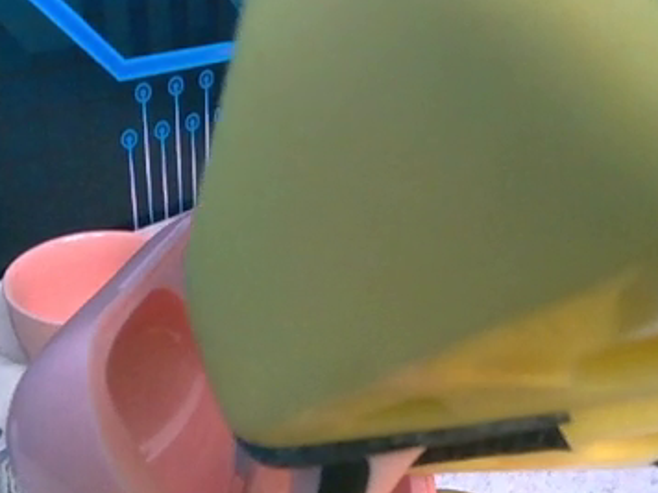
**Question:** Of the surface at (533, 480) and the surface at (159, 390), which has the smaller depth?
**Answer:** The nearer one is the surface at (159, 390).

**Question:** how far apart the surface at (368, 52) and the surface at (169, 322)
Measure in inches.
**Answer:** It's about 2 inches.

**Question:** Looking at this photo, what's the depth of the surface at (8, 218)? Measure in inches.
**Answer:** About 23 inches from the camera.

**Question:** Which is the more faraway one, the surface at (233, 239) or the surface at (169, 322)?
**Answer:** Looks like the surface at (169, 322).

